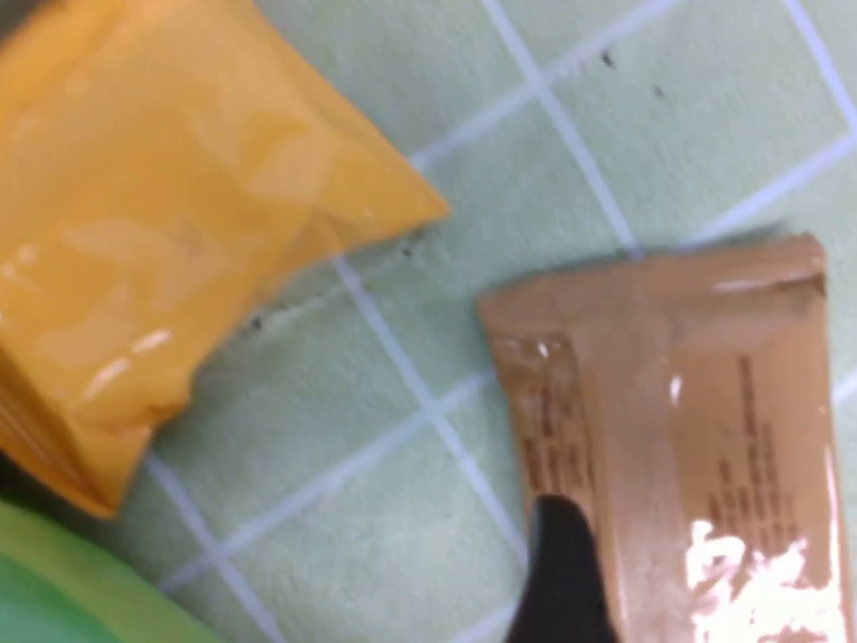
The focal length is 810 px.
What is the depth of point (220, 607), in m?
0.153
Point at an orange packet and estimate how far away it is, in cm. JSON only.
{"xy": [147, 256], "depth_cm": 12.3}
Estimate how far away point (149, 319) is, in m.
0.124
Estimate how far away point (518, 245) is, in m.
0.154
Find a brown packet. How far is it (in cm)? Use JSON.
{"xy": [670, 442], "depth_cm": 14.3}
